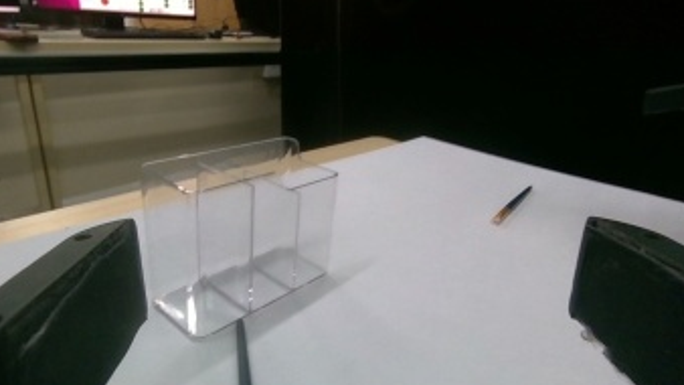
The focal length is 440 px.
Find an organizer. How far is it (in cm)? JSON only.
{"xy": [237, 199], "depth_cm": 25.9}
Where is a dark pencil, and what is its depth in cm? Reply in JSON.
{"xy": [515, 201], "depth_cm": 52.2}
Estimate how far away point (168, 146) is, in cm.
172.7
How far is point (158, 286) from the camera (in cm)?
29.0
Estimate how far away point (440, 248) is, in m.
0.42
